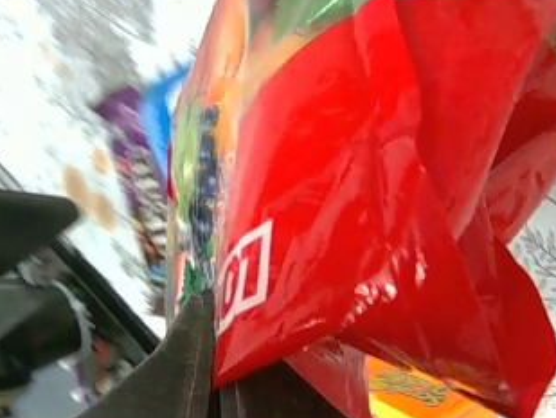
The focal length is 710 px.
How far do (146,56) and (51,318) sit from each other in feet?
0.80

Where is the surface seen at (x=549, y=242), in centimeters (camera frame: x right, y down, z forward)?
(9.3, 1.1, 24.9)

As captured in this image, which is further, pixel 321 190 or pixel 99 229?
pixel 99 229

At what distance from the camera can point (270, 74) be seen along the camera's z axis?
117mm

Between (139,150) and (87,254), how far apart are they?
0.563 feet

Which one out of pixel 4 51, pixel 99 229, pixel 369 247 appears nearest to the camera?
pixel 369 247

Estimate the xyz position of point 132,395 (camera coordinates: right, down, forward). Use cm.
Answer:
(-1.8, 2.3, 8.7)

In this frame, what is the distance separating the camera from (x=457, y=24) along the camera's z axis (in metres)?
0.10

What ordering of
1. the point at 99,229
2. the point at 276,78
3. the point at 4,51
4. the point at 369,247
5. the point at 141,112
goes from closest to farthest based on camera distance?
the point at 369,247, the point at 276,78, the point at 141,112, the point at 99,229, the point at 4,51

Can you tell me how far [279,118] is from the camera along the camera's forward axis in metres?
0.11

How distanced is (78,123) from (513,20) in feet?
1.39

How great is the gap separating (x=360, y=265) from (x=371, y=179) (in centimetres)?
1.2

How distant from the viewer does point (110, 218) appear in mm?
495

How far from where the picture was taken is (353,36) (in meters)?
0.11

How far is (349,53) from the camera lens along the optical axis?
0.11m

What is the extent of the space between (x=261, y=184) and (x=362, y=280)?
0.082 ft

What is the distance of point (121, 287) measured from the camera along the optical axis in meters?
0.51

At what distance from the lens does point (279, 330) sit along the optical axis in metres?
0.09

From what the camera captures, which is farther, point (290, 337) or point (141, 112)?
point (141, 112)

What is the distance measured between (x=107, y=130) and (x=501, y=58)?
0.38 m

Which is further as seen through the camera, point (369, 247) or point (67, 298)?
point (67, 298)

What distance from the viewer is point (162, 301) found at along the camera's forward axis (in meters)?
0.47

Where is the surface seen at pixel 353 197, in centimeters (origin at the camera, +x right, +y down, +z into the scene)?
(1.0, -0.2, 9.5)
